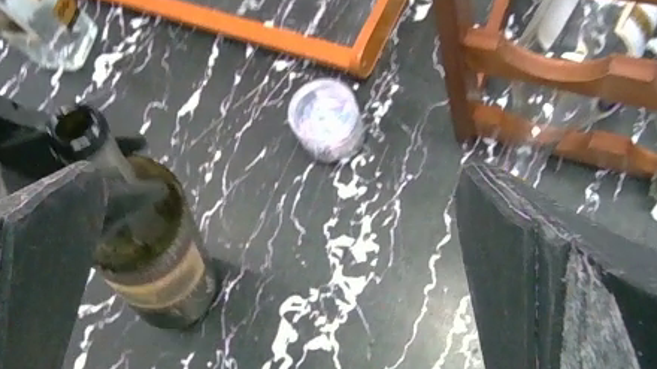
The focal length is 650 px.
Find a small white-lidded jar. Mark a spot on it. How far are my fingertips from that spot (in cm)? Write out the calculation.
Where the fingertips would meet: at (280, 177), depth ≈ 14.9 cm
Small white-lidded jar: at (324, 115), depth ≈ 55.1 cm
Forward = object depth − fingertip depth = 55.1 − 14.9 = 40.2 cm
Right of the fingertips ≈ 1.6 cm
Down from the fingertips ≈ -0.5 cm
Straight-line distance = √(forward² + right² + down²) = √(40.2² + 1.6² + (-0.5)²) = 40.2 cm
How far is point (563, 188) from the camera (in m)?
0.520
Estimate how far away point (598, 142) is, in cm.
49.0
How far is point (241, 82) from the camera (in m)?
0.650
